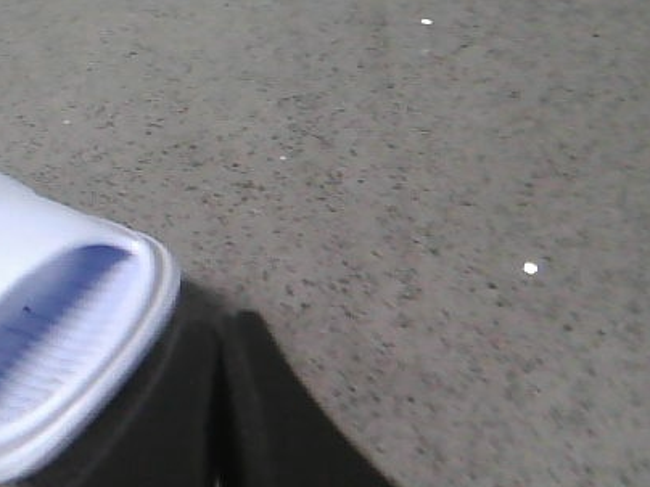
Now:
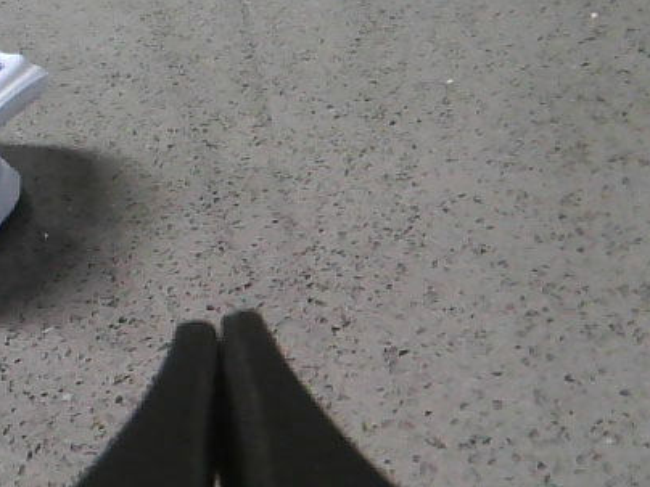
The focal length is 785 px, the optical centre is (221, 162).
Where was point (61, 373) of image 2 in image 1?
out of view
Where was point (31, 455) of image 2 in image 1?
out of view
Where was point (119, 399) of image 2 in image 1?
out of view
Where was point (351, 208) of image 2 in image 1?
[519, 456]
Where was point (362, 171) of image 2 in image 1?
[535, 397]
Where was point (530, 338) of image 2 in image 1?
out of view
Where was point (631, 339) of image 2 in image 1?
out of view
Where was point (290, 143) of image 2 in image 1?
[447, 332]
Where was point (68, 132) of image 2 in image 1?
[195, 255]
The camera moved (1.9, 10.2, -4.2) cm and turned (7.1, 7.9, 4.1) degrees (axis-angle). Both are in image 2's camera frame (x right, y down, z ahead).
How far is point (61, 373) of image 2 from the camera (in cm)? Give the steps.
Same point in image 1: out of view, so can't triangulate
Depth ≈ 26.4 cm
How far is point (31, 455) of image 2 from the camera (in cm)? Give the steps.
Same point in image 1: out of view, so can't triangulate
Depth ≈ 24.1 cm
